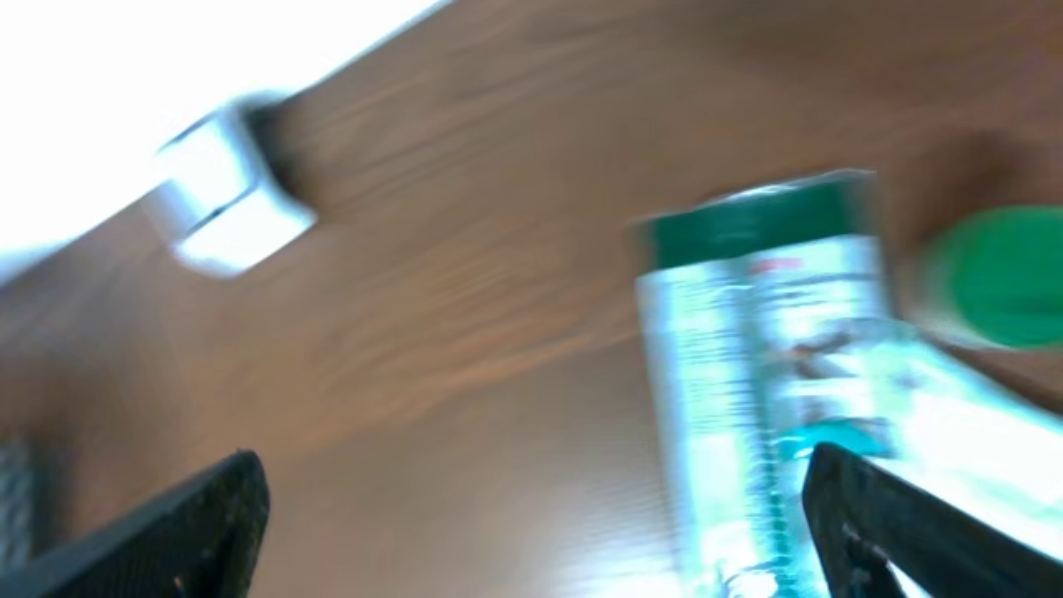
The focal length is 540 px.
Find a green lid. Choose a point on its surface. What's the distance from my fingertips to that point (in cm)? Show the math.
Where the fingertips would meet: pixel (525, 494), depth ~ 9.5 cm
Green lid: pixel (999, 256), depth ~ 26.0 cm
Ahead = object depth - fingertip depth = 26.0 - 9.5 = 16.5 cm
Right of the fingertips ~ 23.0 cm
Down from the fingertips ~ -5.4 cm
Distance = sqrt(ahead**2 + right**2 + down**2) = sqrt(16.5**2 + 23.0**2 + (-5.4)**2) = 28.8 cm
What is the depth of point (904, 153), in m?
0.345
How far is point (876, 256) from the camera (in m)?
0.336
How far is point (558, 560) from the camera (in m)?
0.407
